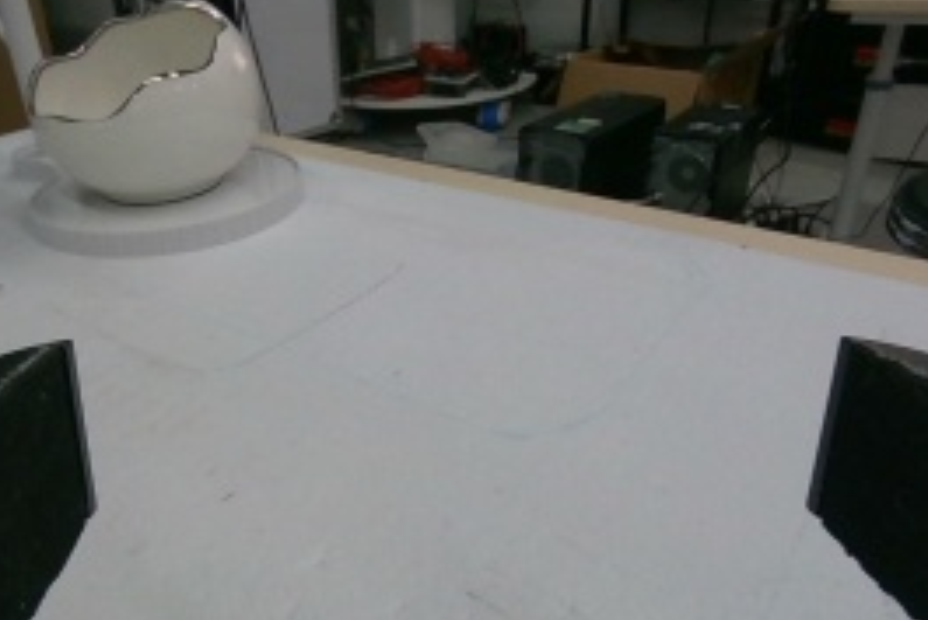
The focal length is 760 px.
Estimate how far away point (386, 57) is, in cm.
304.2
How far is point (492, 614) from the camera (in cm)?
19.7
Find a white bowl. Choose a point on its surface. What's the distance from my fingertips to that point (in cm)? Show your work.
Where the fingertips would meet: pixel (426, 383), depth ≈ 11.2 cm
White bowl: pixel (141, 103), depth ≈ 39.3 cm
Ahead = object depth - fingertip depth = 39.3 - 11.2 = 28.1 cm
Right of the fingertips ≈ -12.5 cm
Down from the fingertips ≈ -12.8 cm
Distance = √(ahead² + right² + down²) = √(28.1² + (-12.5)² + (-12.8)²) = 33.3 cm
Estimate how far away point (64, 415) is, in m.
0.088
